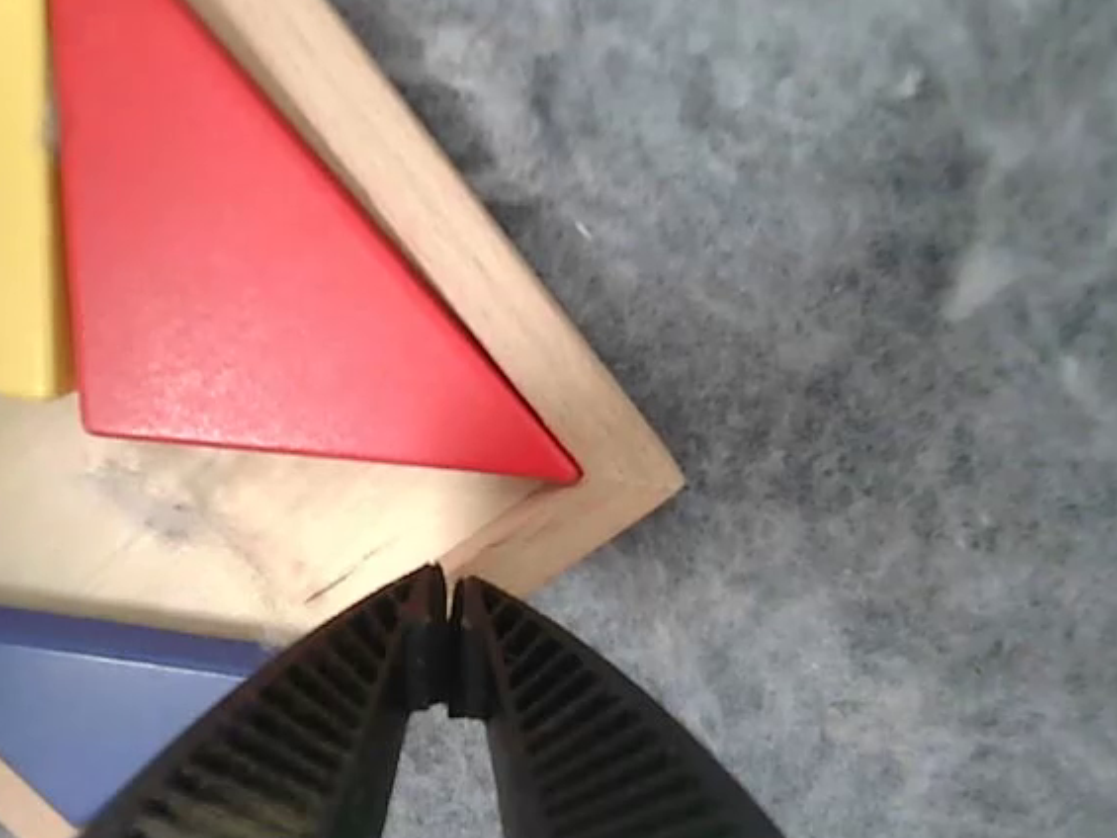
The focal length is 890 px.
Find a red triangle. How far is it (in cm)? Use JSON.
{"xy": [242, 281], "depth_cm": 11.6}
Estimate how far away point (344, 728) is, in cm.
9.5
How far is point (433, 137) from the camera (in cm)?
11.8
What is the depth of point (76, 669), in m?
0.139
